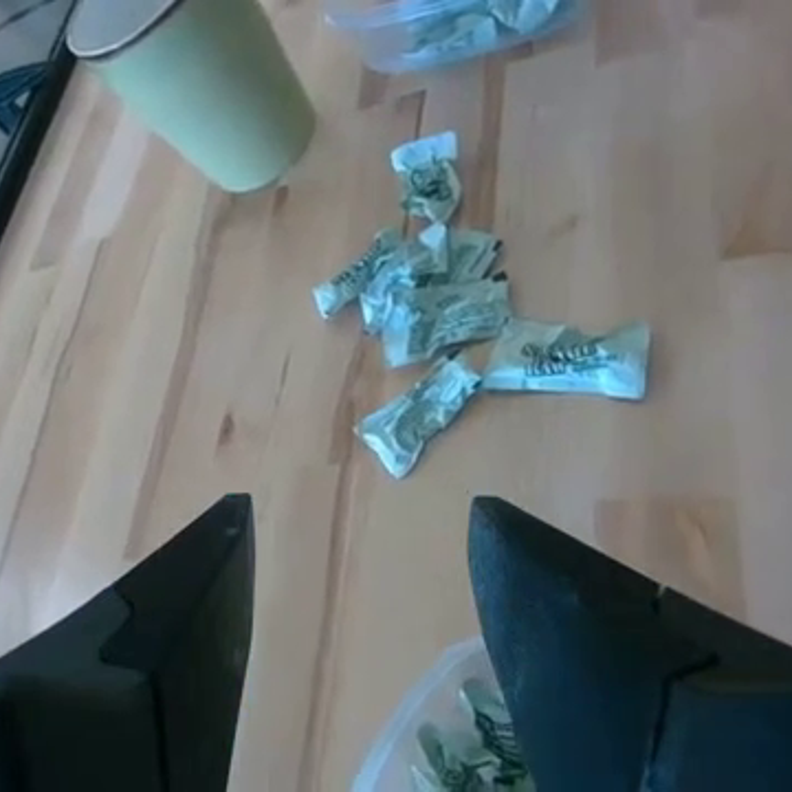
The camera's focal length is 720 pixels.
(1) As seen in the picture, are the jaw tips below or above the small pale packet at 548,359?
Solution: below
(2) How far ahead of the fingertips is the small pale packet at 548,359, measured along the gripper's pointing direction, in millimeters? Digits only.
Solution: 166
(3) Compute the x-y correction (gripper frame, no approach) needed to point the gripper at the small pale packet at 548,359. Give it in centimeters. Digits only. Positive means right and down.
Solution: 8.5, 2.3
